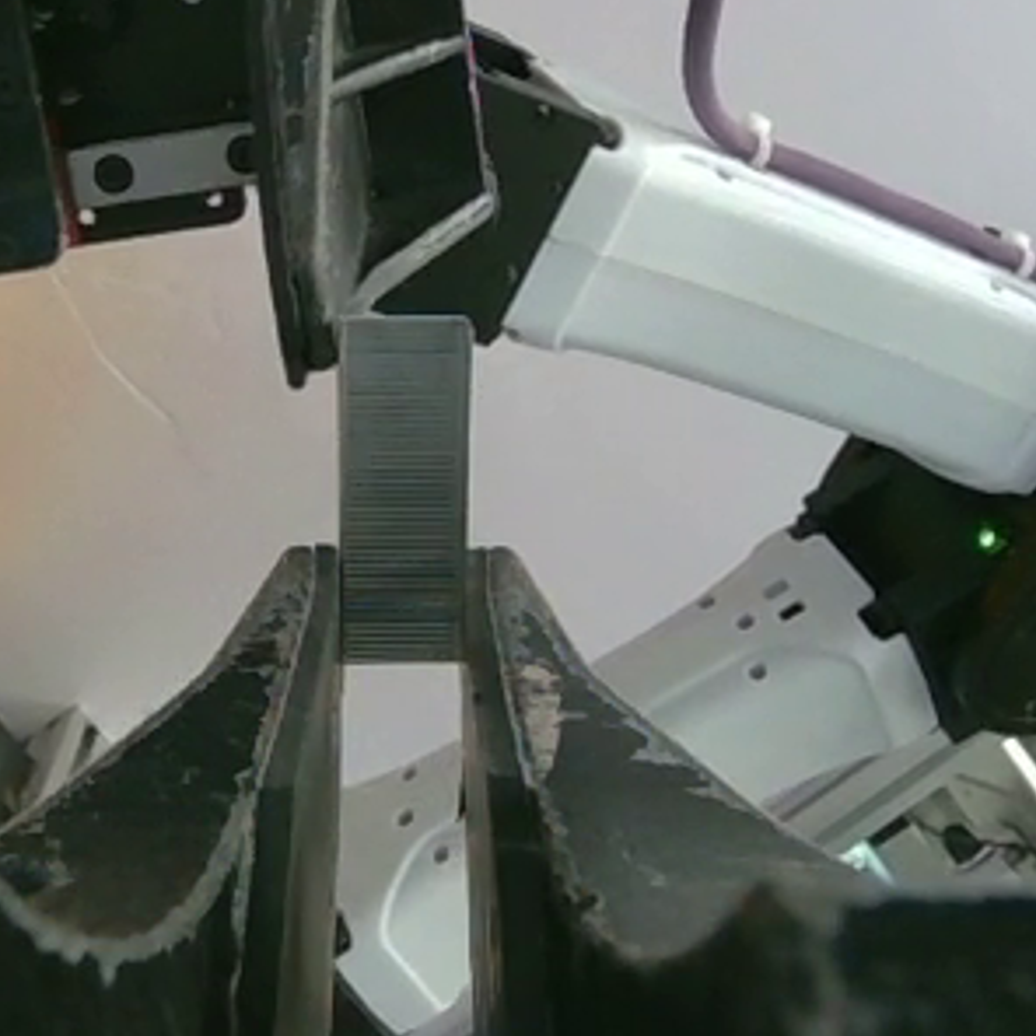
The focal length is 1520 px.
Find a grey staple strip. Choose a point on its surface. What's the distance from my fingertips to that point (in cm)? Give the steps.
Where the fingertips would meet: pixel (403, 580), depth ≈ 14.9 cm
Grey staple strip: pixel (404, 481), depth ≈ 14.3 cm
Forward = object depth − fingertip depth = 14.3 − 14.9 = -0.6 cm
Right of the fingertips ≈ 0.0 cm
Down from the fingertips ≈ -1.0 cm
Distance = √(forward² + right² + down²) = √((-0.6)² + 0.0² + (-1.0)²) = 1.2 cm
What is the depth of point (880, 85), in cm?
72.2
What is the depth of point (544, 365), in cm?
75.3
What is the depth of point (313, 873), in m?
0.093
